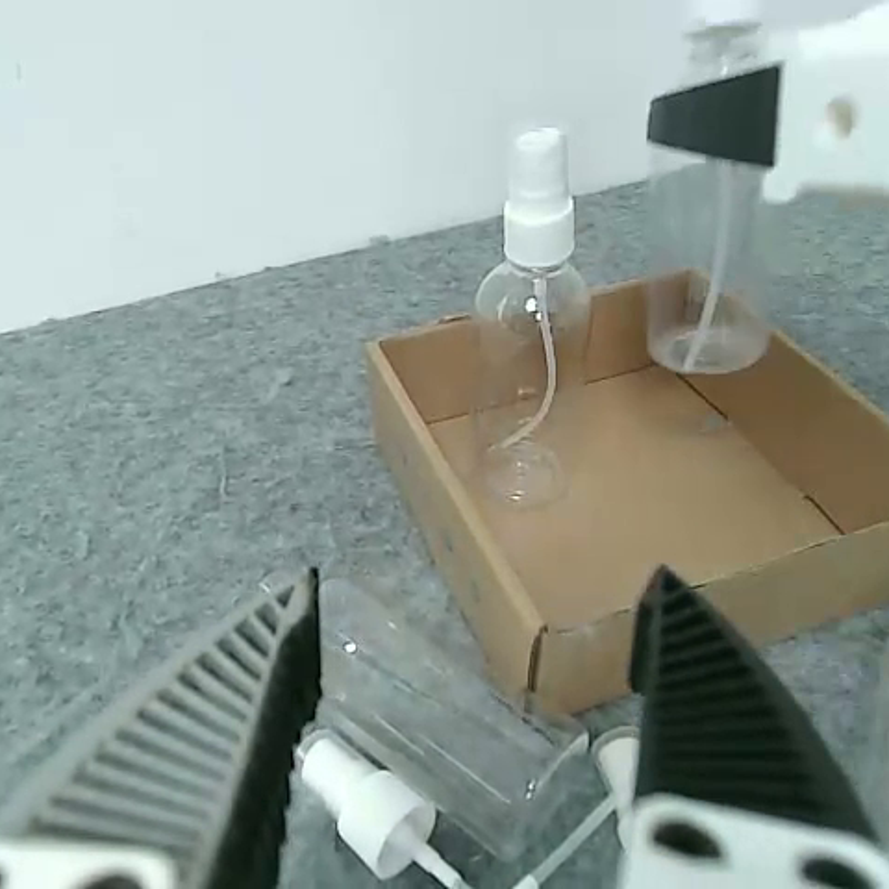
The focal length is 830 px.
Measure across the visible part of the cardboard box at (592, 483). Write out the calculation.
Real size ≈ 15.0 cm
Edge pixels: (427, 543), (856, 390)
Apparent size = √((856 − 427)² + (543 − 390)²) = 455 px
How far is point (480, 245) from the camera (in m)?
0.443
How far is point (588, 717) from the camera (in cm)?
24.3
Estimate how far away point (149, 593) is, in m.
0.282
